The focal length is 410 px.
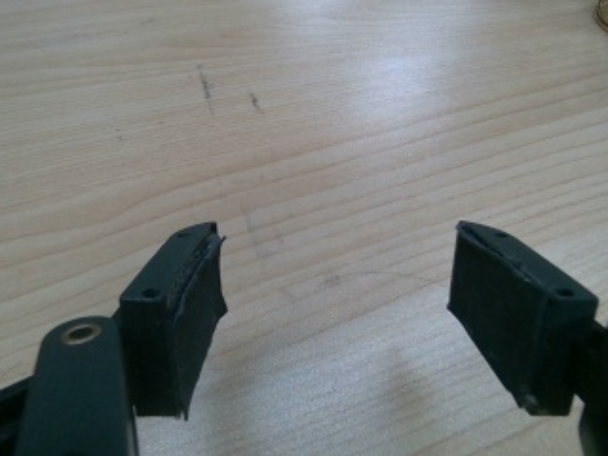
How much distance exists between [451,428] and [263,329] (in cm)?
6.1

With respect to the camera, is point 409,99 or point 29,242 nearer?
point 29,242

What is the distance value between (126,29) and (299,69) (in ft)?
0.354

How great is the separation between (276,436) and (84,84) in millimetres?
190

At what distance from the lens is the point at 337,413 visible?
0.383 feet

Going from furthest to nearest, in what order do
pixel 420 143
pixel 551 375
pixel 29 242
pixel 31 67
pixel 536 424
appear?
1. pixel 31 67
2. pixel 420 143
3. pixel 29 242
4. pixel 536 424
5. pixel 551 375

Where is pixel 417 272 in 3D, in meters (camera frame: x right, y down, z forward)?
(0.039, 0.016, 0.145)

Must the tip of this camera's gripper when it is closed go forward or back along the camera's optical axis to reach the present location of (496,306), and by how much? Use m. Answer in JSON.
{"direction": "back", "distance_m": 0.031}

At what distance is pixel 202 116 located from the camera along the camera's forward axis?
19.2cm

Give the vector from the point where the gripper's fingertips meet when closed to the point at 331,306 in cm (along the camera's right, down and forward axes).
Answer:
(0.2, 1.8, 2.3)

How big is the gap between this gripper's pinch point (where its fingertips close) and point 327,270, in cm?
3.1

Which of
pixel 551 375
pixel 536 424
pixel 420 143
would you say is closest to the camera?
pixel 551 375

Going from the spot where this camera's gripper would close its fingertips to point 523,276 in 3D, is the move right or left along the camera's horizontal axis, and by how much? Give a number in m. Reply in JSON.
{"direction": "right", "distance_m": 0.033}

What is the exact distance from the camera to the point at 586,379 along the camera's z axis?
0.067 m

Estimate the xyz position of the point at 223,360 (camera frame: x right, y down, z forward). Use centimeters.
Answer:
(-2.5, 4.0, 12.5)

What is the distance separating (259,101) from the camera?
19.8 centimetres

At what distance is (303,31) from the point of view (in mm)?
236

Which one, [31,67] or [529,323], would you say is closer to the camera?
[529,323]

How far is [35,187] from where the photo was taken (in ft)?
0.541

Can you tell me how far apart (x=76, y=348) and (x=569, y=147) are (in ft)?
0.662

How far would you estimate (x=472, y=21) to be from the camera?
24.5 centimetres

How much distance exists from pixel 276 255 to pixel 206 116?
84mm

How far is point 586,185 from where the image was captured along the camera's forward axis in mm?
171

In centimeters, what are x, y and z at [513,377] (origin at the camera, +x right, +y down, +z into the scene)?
(4.0, 2.8, 7.9)

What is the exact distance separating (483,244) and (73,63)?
0.736ft

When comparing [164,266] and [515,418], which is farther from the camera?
[515,418]

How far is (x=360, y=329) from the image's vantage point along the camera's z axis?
0.132 m
